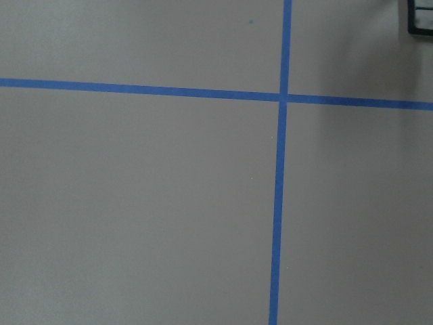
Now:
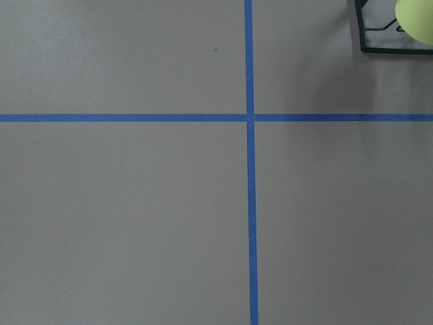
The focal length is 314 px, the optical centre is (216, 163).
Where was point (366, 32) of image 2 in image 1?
[416, 11]
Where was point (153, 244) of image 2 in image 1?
[173, 225]
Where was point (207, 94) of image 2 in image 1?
[238, 69]
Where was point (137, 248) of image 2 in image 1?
[156, 228]
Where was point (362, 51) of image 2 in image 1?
[409, 31]
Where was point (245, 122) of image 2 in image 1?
[277, 103]
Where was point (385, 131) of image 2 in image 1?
[427, 120]
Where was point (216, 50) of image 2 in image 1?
[250, 22]
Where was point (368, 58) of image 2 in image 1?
[415, 40]
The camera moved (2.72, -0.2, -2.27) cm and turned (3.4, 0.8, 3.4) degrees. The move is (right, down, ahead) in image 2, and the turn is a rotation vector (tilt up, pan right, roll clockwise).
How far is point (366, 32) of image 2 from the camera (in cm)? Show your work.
Match in image 1: (416, 11)
Lens distortion: small
Corrected for the turn = (416, 11) rotated by (-3.4, -0.8, -3.4) degrees = (396, 24)
Shift in x = 396 - 366 = 30 px
Pixels from centre = 396 - 216 = 180 px
Depth = (focal length * move right - pixels from centre * move ahead) / shift = (314 * 2.72 - 180 * (-2.27)) / 30 = (854.08 - (-408.6)) / 30 = 1262.68 / 30 = 42.1 cm
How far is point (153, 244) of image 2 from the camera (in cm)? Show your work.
Match in image 1: (173, 225)
Lens distortion: small
Corrected for the turn = (173, 225) rotated by (-3.4, -0.8, -3.4) degrees = (172, 247)
Shift in x = 172 - 153 = 19 px
Pixels from centre = 172 - 216 = -44 px
Depth = (focal length * move right - pixels from centre * move ahead) / shift = (314 * 2.72 - (-44) * (-2.27)) / 19 = (854.08 - 99.88) / 19 = 754.2 / 19 = 39.7 cm
